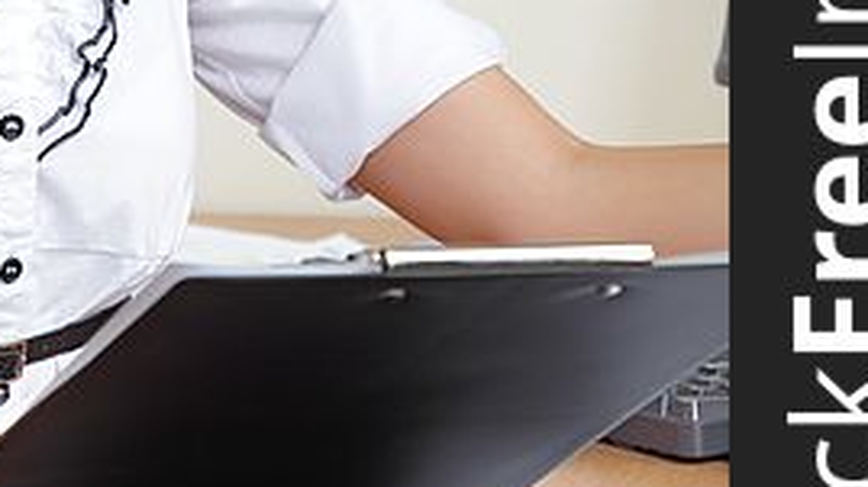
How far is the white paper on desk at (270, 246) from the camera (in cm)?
190.7
